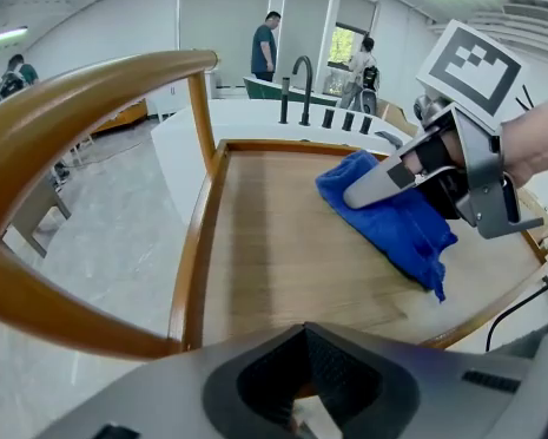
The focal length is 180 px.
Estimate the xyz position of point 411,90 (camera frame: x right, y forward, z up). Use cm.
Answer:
(282.6, 274.4, 291.7)

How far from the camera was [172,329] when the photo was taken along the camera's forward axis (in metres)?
0.095

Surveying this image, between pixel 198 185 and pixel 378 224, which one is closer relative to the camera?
pixel 378 224

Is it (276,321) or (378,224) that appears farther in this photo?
(378,224)

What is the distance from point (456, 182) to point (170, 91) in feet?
12.188

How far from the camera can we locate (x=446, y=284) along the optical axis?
0.414ft

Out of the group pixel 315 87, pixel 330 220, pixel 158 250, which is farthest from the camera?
pixel 315 87

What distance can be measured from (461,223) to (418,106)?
8.22 inches

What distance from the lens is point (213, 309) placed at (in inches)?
4.72

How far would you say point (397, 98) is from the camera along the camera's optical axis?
293.1 cm

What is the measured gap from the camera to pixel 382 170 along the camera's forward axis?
0.426 feet

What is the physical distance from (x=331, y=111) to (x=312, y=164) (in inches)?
25.43

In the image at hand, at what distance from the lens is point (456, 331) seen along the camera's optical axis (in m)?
0.092

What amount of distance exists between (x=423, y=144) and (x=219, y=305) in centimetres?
19.5

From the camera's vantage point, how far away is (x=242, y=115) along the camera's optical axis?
856 millimetres

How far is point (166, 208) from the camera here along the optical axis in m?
1.210

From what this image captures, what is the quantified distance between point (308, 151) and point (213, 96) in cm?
352.8

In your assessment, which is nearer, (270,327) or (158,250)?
(270,327)

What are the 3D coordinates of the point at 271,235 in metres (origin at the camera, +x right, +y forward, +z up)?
(-0.002, 0.167, -0.015)

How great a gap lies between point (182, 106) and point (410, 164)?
363.6cm

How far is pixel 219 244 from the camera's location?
158mm

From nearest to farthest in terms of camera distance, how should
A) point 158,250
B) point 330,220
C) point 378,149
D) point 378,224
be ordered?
point 378,224
point 330,220
point 378,149
point 158,250

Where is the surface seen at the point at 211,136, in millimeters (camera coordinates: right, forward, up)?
(-84, 228, 110)
